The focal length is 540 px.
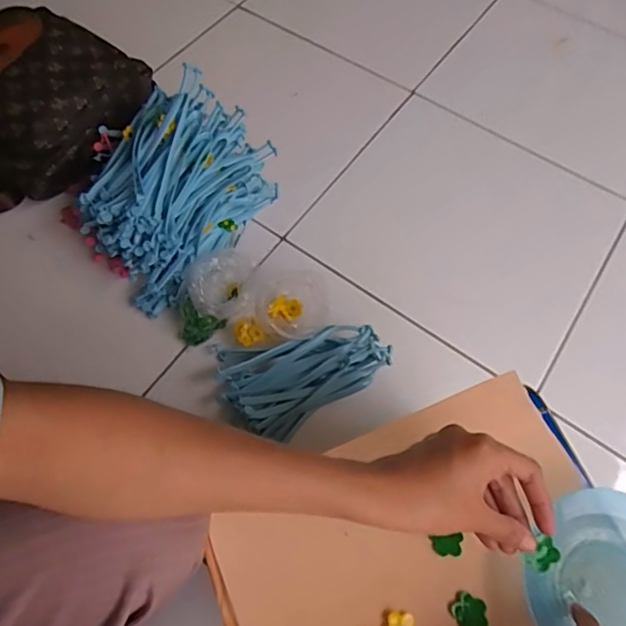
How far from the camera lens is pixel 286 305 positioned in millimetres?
730

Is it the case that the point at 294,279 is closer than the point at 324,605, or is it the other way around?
the point at 324,605

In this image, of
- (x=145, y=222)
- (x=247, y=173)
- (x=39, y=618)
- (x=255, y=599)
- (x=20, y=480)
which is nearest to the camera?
(x=20, y=480)

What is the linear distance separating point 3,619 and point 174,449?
5.38 inches

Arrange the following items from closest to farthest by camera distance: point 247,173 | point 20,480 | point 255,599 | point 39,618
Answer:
1. point 20,480
2. point 39,618
3. point 255,599
4. point 247,173

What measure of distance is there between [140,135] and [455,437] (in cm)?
52.8

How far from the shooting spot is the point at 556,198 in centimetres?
102.0

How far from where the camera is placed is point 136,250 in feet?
2.140

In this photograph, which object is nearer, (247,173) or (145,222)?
(145,222)

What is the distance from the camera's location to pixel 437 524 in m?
0.340

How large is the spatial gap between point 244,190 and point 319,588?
1.591 feet

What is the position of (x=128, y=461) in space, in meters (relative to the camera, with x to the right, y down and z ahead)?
(-0.096, 0.076, 0.274)

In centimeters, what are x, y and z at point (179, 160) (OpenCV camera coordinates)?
(-17.2, -19.3, 65.6)

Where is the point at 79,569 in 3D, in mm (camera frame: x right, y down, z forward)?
(-129, 139, 291)

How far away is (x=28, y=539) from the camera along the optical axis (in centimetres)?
29.1

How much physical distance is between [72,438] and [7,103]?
23.54 inches

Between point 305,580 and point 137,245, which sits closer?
point 305,580

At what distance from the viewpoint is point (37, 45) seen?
0.679 metres

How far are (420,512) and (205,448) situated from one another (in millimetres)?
131

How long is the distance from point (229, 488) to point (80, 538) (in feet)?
0.284

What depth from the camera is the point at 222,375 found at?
2.143 ft

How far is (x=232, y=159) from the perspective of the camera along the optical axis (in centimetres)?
69.5

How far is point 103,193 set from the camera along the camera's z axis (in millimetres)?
643
